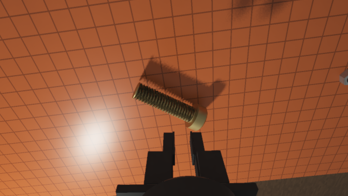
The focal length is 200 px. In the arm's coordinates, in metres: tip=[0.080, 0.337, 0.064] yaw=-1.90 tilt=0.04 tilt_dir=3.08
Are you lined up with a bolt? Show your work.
Bolt: at (172, 106)
Where the gripper would land: (178, 96)
Gap right in the image ≈ -0.007 m
Gap up in the image ≈ 0.000 m
Image right, in the arm's axes = (cos(yaw), sin(yaw)) = (cos(-1.90), sin(-1.90)) = (-0.323, -0.946)
Image up, in the arm's axes = (-sin(yaw), cos(yaw)) = (0.946, -0.323)
Move = gap right · image right + gap up · image up = -0.007 · (-0.323, -0.946) + 0.000 · (0.946, -0.323) = (0.002, 0.007) m
Target = tip + move = (0.080, 0.337) + (0.002, 0.007) = (0.082, 0.344) m
Distance to move = √(0.002² + 0.007²) = 0.007 m
Lined up (within 0.02 m)? 0.007 < 0.02, so yes
